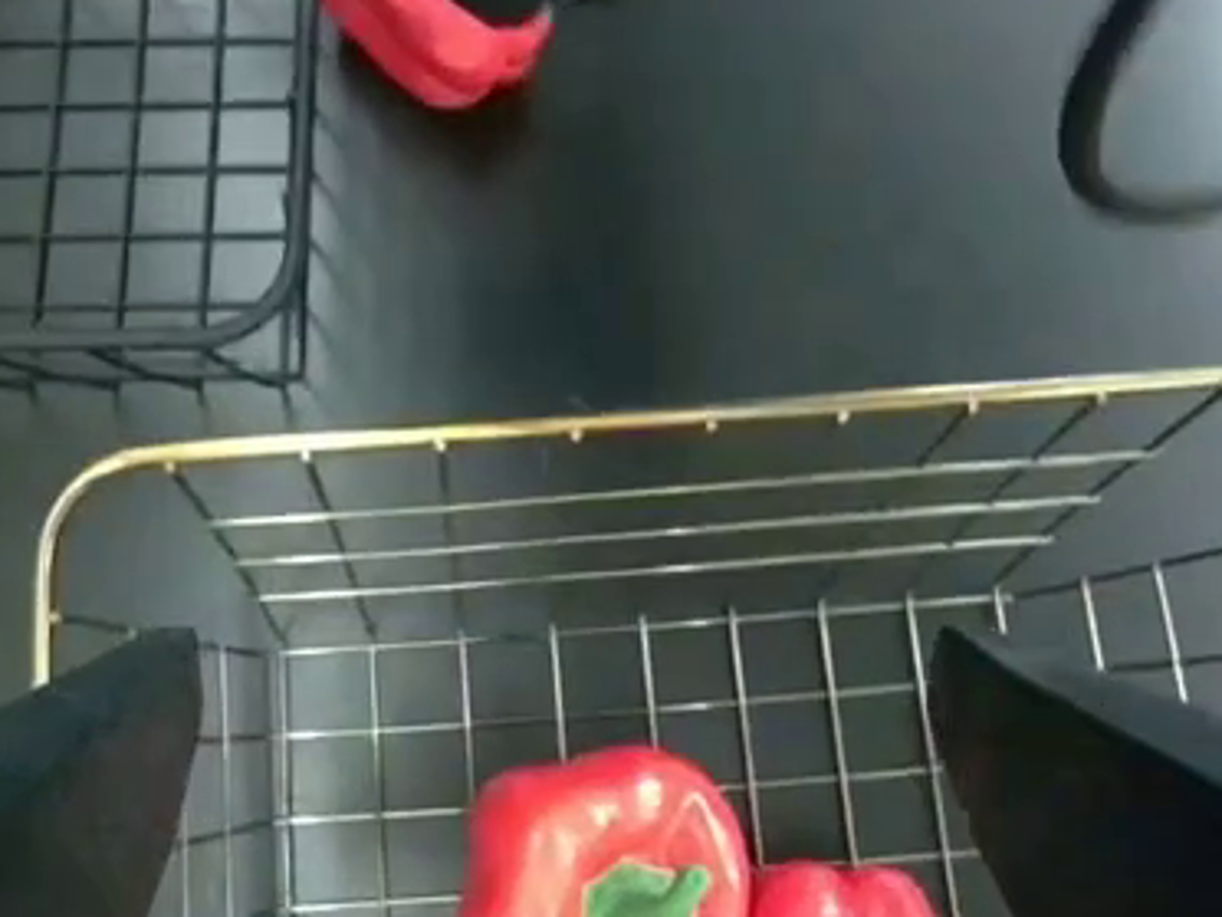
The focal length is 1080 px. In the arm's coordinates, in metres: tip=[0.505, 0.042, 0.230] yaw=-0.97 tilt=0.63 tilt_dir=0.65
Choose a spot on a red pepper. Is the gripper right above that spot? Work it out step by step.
Red pepper: pixel (609, 869)
Going straight down, the gripper lands at: (560, 760)
Offset right in the image ≈ 0.010 m
Offset up in the image ≈ -0.025 m
Image right, in the arm's axes = (cos(yaw), sin(yaw)) = (cos(-0.97), sin(-0.97)) = (0.565, -0.825)
Image up, in the arm's axes = (-sin(yaw), cos(yaw)) = (0.825, 0.565)
Move = offset right * image right + offset up * image up = 0.010 * (0.565, -0.825) + (-0.025) * (0.825, 0.565) = (-0.015, -0.022) m
Target = tip + move = (0.505, 0.042) + (-0.015, -0.022) = (0.490, 0.020) m
Length of the move = sqrt((-0.015)^2 + (-0.022)^2) = 0.027 m
Lined up (within 0.02 m)? 0.027 >= 0.02, so no
